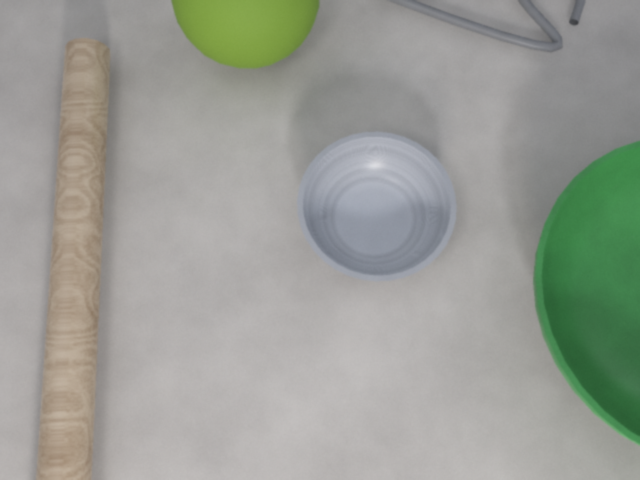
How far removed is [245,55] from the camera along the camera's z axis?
1.214 feet

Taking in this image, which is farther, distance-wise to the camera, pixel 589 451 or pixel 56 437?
pixel 589 451

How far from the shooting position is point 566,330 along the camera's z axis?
0.35m

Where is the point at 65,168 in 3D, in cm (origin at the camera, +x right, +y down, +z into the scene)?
(-13.4, -3.8, 36.6)

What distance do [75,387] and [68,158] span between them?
119 mm

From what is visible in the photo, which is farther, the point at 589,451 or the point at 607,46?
the point at 607,46

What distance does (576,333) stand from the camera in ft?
1.17

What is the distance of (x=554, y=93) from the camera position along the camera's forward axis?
0.41 metres

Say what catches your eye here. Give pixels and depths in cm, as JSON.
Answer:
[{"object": "bowl", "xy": [376, 206], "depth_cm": 38.2}]

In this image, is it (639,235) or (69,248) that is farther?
(639,235)

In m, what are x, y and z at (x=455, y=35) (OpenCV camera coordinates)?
(0.082, -0.123, 0.420)

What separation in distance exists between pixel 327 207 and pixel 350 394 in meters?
0.10

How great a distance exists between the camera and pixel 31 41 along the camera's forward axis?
41.7cm

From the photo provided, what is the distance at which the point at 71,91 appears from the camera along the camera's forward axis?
379mm

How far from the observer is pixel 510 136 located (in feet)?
1.31

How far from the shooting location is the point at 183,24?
1.212ft

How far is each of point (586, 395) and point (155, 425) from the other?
0.21 m

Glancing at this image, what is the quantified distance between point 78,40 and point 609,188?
0.985 feet
